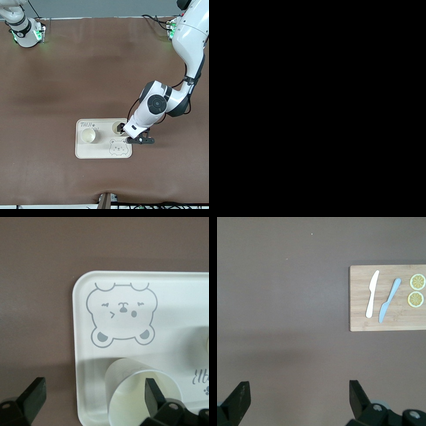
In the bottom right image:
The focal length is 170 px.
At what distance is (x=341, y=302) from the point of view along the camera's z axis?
632 mm

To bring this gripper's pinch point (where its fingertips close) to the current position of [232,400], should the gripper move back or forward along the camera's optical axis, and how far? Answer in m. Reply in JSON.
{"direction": "back", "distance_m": 0.050}

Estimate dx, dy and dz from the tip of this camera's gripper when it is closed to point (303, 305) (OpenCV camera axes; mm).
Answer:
(-45, -121, 460)

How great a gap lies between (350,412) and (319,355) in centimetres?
26.2

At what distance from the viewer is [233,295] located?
601 millimetres

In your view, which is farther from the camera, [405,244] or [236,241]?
[405,244]

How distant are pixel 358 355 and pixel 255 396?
0.430 metres

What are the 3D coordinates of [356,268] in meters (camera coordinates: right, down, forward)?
(0.127, -0.189, 0.615)

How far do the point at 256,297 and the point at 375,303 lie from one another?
0.439 meters

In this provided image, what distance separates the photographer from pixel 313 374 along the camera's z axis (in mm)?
644

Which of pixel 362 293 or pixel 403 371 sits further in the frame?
pixel 403 371

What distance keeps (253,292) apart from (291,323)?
0.587 feet

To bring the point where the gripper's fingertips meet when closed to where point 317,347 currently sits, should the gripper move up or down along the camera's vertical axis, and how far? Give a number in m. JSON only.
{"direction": "down", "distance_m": 0.037}

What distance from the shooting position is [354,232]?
2.024ft

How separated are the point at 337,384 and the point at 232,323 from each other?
1.504ft

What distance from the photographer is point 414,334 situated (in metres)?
0.661

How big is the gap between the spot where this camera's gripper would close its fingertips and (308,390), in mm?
528

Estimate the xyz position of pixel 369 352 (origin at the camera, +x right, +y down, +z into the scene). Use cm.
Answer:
(18.1, 11.7, 65.4)

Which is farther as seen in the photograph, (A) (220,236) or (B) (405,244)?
(B) (405,244)

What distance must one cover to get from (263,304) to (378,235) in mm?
493

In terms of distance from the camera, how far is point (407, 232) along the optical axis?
0.631 metres

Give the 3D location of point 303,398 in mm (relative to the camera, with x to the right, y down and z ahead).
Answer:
(-71, 299, 649)

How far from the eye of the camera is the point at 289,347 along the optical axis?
2.068ft

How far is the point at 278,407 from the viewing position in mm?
644

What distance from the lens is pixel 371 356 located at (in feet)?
2.152
